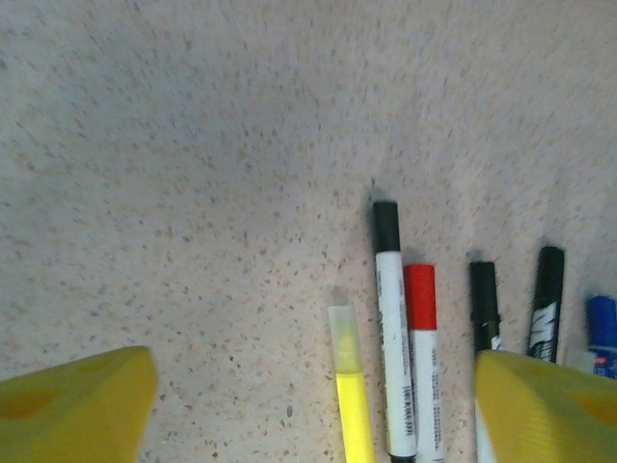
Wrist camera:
Prompt: Which sideways direction, as seen in the image, moves the gripper away from the red cap at (418,274)?
Response: left

Prompt: To be placed on the pale translucent cap at (343,325), does the black plastic cap at (384,209) have to go down or up in the frame?
Response: down

Prompt: gripper goes 0.3 m forward, fingertips short of the black plastic cap at (384,209)? Answer yes or no.
Response: no

Prompt: If we want the gripper farther from the pale translucent cap at (343,325), do we nudge it right or left?
Response: left

Prompt: which way do i move the gripper sideways to get away from the black plastic cap at (384,209)?
Response: left

